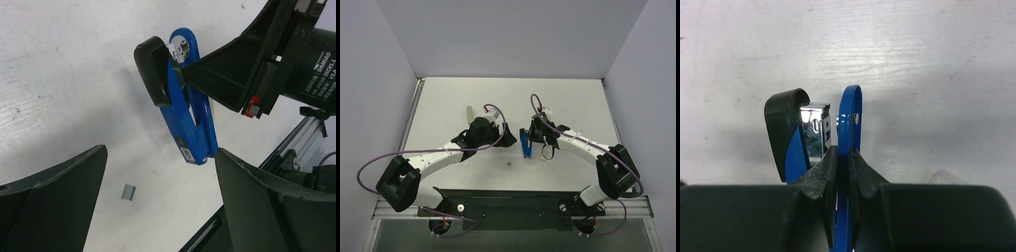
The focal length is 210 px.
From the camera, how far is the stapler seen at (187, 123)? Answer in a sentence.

The z-distance from the camera to the stapler seen at (187, 123) is 22.1 centimeters.

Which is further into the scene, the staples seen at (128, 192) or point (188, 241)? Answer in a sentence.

When the staples seen at (128, 192) and point (188, 241) are compared by camera distance, the farther is point (188, 241).

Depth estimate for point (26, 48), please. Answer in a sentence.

From the lens, point (26, 48) is about 20.8 centimeters away.

